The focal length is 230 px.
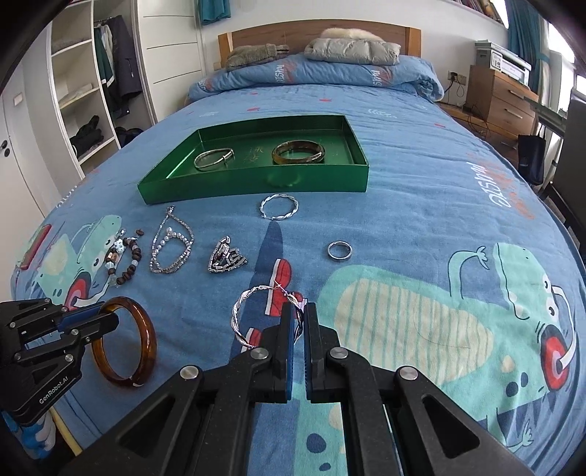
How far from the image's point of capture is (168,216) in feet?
0.804

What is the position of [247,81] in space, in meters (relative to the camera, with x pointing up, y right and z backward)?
(1.015, -0.305, -1.055)

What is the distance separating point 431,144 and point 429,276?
350 millimetres

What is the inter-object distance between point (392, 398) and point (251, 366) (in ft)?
0.168

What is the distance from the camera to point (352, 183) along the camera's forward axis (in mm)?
236

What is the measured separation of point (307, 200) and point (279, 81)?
121.4 cm

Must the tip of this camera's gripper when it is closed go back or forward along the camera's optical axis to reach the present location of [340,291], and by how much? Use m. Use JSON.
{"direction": "forward", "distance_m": 0.037}

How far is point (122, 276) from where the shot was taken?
188 millimetres

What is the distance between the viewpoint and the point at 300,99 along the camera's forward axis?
0.680 metres

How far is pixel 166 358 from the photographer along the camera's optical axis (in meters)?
0.136

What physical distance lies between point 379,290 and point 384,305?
0.013 metres

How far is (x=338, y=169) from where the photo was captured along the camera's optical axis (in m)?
0.224

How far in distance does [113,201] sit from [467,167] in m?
0.641

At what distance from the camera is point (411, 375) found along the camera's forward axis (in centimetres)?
6.2

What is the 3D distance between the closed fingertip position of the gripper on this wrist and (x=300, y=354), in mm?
30

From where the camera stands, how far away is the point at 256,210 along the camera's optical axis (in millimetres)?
230

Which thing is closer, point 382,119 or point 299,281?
point 299,281

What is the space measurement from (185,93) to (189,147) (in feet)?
5.180

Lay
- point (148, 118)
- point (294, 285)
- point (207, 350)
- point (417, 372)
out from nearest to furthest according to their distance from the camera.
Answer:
1. point (417, 372)
2. point (207, 350)
3. point (294, 285)
4. point (148, 118)

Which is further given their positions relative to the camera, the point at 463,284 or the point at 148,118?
the point at 148,118

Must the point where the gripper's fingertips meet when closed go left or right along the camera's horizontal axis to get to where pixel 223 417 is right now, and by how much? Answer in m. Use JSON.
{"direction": "left", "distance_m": 0.022}

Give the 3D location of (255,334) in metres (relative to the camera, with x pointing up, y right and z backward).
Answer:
(-0.060, -0.030, -0.149)

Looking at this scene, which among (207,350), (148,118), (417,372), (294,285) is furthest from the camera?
(148,118)

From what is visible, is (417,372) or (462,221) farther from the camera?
(462,221)

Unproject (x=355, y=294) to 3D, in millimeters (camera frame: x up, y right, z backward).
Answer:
(-33, 43, -164)

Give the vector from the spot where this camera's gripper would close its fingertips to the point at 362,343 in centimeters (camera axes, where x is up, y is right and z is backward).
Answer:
(-2.7, 4.2, -1.1)

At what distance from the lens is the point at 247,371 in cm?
6.8
